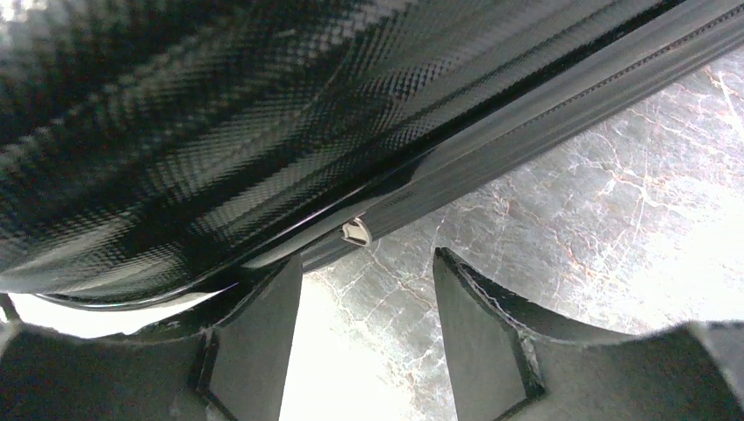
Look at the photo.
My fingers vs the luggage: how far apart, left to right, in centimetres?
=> 2.3 cm left
